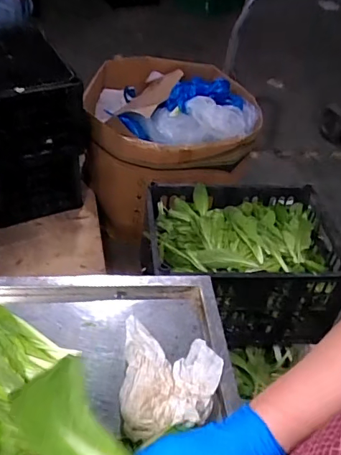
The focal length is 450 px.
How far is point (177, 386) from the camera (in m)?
0.549
